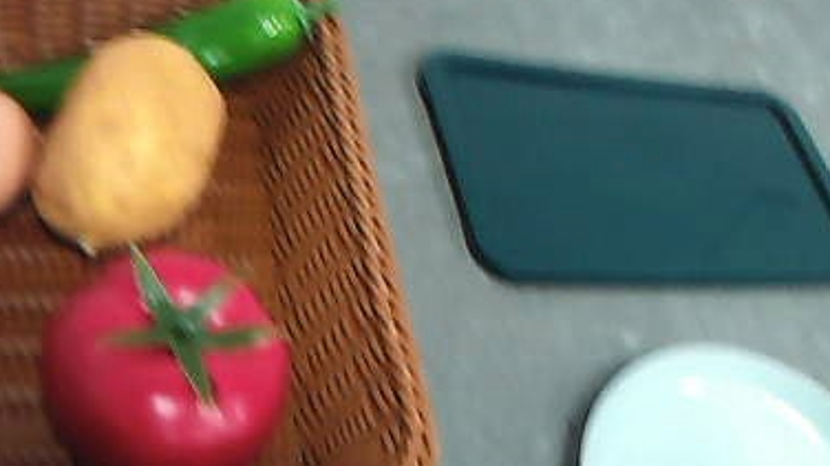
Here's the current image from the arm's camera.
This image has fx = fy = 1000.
For a robot that picked up the brown wicker basket at column 376, row 352, which way would it carry it to reach the green pepper, left or right in the frame?

Left

What horizontal direction, left or right, takes the brown wicker basket at column 376, row 352 to the orange-brown fruit at column 133, row 142 in this picture?

Left

Moving the orange-brown fruit at column 133, row 142 toward the dark flat tray at column 641, row 173: is that a move to the left or to the right in this view?

Right

Locate the glossy red tomato at column 168, row 376 first; is the dark flat tray at column 641, row 173 on its left or right side in the image?

Right

To be at the glossy red tomato at column 168, row 376, must the dark flat tray at column 641, row 173 go farther from the camera or closer to it?

Closer

How does the brown wicker basket at column 376, row 352 compare with the dark flat tray at column 641, row 173 in distance from the camera? Answer farther or closer.

Closer

Going by the picture alone, is the orange-brown fruit at column 133, row 142 up or down from the brown wicker basket at column 376, row 352? One word.

Up

